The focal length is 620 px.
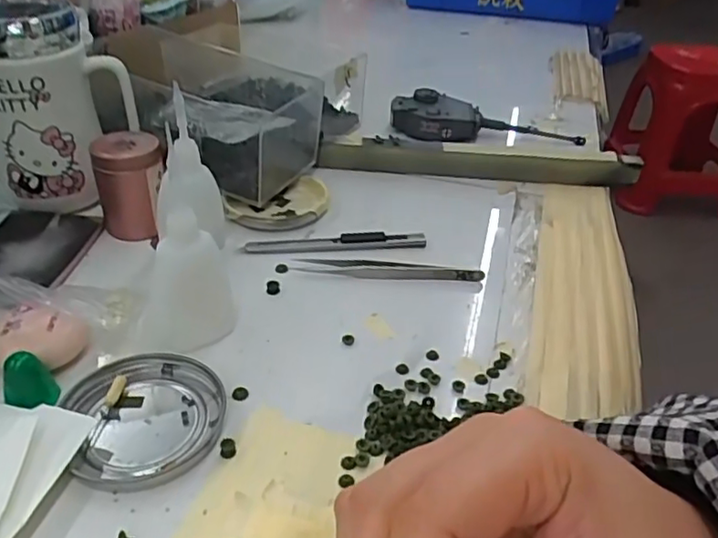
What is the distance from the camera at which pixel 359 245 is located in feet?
1.447

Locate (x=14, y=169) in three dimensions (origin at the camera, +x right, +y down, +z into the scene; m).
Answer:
(-0.239, -0.069, 0.435)

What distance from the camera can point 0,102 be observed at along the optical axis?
40.8cm

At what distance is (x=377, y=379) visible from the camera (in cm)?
33.7

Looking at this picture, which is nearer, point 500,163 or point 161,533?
point 161,533

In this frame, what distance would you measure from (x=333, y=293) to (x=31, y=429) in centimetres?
18.9

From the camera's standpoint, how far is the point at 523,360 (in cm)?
35.5

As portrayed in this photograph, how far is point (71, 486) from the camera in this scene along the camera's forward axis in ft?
0.904

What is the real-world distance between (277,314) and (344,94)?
0.936 feet

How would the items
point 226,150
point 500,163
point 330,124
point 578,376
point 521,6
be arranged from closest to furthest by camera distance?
point 578,376 → point 226,150 → point 500,163 → point 330,124 → point 521,6

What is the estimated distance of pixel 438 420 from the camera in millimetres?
312

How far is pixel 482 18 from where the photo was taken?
1.022m

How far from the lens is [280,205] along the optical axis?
0.494m

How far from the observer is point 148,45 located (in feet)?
1.874

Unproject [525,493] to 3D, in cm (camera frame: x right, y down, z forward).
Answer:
(4.2, 5.7, 15.6)

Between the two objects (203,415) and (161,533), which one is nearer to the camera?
(161,533)

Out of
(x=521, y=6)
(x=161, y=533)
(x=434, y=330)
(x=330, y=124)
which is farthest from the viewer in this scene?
(x=521, y=6)

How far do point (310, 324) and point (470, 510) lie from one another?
9.35 inches

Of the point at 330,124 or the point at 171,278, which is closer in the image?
the point at 171,278

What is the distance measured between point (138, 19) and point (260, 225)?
28.0 cm

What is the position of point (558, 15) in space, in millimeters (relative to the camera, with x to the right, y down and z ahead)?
(332, -422, 1029)

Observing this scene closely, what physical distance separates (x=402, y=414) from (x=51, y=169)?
304mm

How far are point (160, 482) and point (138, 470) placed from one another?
0.49 inches
